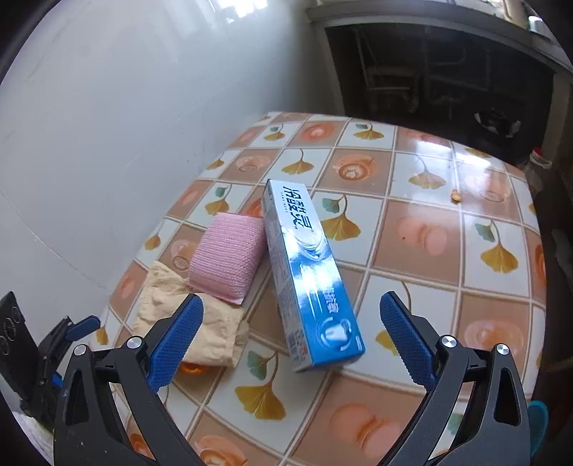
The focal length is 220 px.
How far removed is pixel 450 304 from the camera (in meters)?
0.157

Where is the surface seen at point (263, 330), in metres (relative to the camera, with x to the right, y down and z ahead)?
(-0.030, 0.093, 0.199)

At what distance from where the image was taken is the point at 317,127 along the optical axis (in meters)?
0.400

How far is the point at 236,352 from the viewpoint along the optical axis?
7.52 inches

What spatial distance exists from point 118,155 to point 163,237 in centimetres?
19.1

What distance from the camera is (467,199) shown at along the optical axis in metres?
0.209

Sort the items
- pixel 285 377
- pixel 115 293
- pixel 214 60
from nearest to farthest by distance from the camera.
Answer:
pixel 285 377, pixel 115 293, pixel 214 60

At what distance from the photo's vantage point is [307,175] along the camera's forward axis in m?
0.319

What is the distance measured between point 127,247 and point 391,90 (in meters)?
1.517

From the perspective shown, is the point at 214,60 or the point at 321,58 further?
the point at 321,58

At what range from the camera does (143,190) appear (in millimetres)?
370

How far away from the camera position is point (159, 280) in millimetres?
233

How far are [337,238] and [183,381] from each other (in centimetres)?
23.8

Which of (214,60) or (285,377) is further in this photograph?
(214,60)

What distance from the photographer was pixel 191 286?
0.801 ft

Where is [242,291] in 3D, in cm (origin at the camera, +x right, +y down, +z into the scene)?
(-5.3, 5.8, 22.0)

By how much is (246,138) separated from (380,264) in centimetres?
41.4
